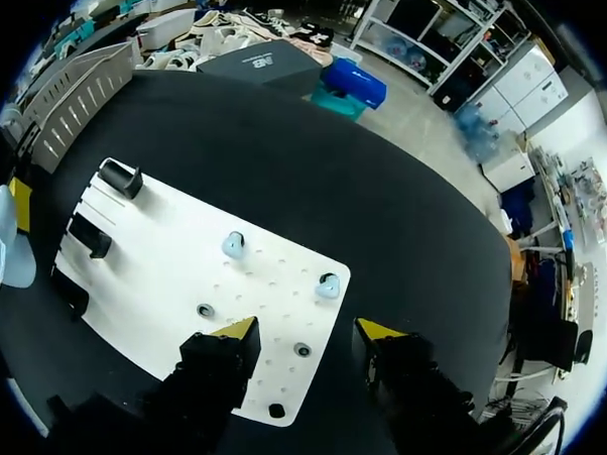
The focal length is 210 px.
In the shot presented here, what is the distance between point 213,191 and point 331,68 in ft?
3.489

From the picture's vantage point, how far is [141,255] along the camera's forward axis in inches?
5.57

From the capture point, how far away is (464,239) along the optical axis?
24.6 cm

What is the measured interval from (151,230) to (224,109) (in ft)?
0.543

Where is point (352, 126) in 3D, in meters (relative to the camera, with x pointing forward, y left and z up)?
(0.255, -0.064, 0.135)

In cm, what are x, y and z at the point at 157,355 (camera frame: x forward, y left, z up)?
(11.9, 11.9, -10.1)

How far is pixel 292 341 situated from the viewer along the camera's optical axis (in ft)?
0.493

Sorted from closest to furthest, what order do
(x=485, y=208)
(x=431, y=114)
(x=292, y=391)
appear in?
1. (x=292, y=391)
2. (x=485, y=208)
3. (x=431, y=114)

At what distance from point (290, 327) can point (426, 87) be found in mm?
3296

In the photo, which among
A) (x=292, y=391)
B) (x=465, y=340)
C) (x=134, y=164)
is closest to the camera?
(x=292, y=391)

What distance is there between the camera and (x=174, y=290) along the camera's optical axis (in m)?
0.141

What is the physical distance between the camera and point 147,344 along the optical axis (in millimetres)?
119

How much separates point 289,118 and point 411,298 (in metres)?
0.248

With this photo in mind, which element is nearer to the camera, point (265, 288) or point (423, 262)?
point (265, 288)

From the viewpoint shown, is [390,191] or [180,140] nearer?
[180,140]

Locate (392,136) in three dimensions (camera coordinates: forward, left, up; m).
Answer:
(1.446, -0.686, 0.716)

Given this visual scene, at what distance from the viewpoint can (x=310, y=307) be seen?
0.533 feet

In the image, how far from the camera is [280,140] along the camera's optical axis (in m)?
0.219

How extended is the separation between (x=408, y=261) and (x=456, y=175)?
6.315ft

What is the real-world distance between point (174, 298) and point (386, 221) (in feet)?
0.706

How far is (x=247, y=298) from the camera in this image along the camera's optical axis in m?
0.154

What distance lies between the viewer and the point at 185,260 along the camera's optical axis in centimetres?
15.1

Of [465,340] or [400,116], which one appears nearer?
[465,340]
